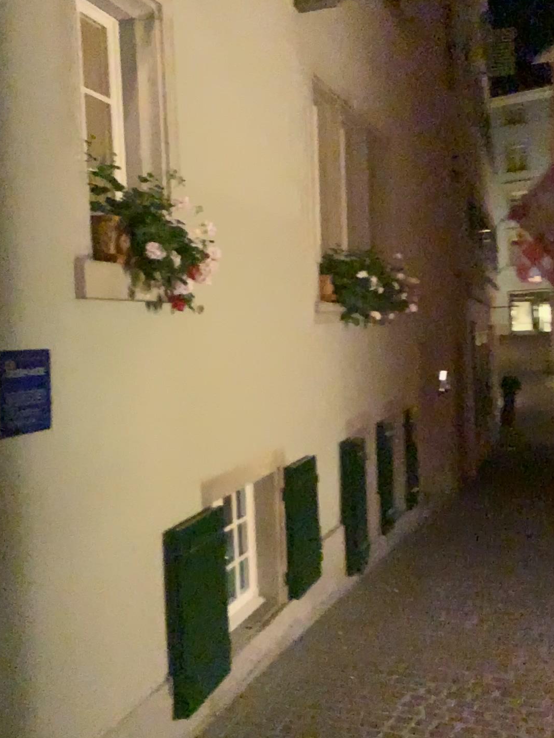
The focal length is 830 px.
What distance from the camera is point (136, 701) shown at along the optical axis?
3.33m

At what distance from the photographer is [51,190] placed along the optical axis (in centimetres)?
283

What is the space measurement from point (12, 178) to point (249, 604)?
3.03 meters

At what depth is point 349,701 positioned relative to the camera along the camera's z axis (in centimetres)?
419

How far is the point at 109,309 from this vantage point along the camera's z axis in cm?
314

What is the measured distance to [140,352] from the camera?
134 inches

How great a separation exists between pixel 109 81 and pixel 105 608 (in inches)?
81.0

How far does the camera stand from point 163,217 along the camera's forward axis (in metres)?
3.21

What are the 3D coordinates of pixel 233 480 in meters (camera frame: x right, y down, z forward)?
(-0.24, 0.60, 4.47)

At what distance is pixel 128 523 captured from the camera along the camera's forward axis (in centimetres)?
329

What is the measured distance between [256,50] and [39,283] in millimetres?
2628

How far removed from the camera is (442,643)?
4994 mm

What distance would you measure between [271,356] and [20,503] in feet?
8.09

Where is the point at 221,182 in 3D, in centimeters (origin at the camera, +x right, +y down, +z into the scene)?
(-29, -98, 430)

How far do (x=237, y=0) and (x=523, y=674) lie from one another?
13.0 ft

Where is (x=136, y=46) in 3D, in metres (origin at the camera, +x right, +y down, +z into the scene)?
(-0.61, -1.39, 3.53)

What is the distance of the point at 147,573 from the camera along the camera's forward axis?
3.45 m
